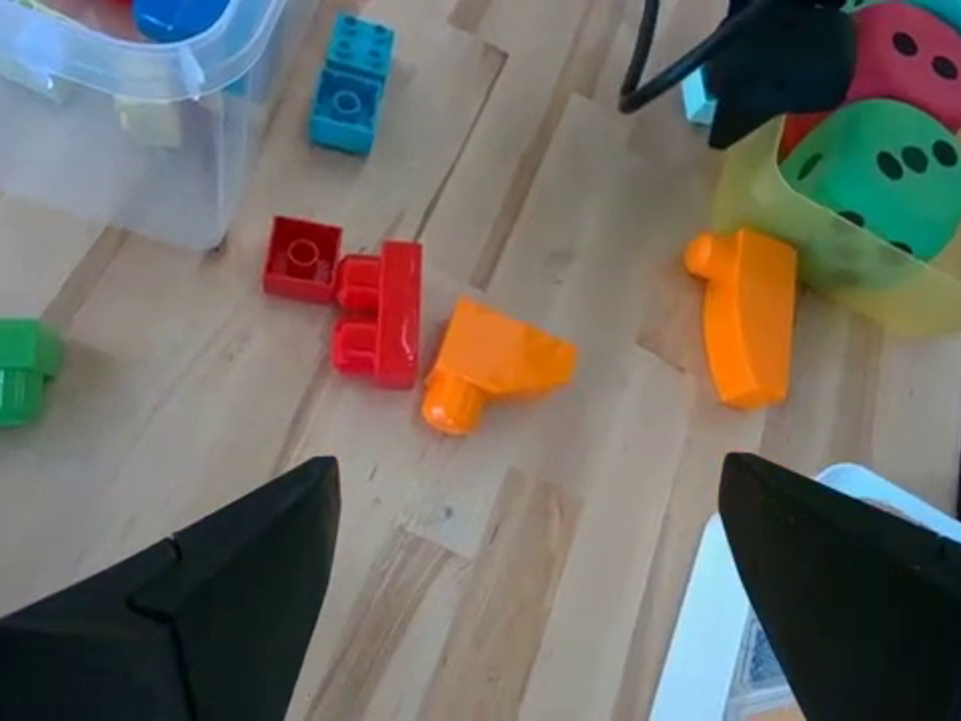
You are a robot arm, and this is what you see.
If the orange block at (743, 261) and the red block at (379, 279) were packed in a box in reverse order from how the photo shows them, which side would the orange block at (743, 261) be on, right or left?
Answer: left
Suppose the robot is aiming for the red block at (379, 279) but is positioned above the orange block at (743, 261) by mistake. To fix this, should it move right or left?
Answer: left
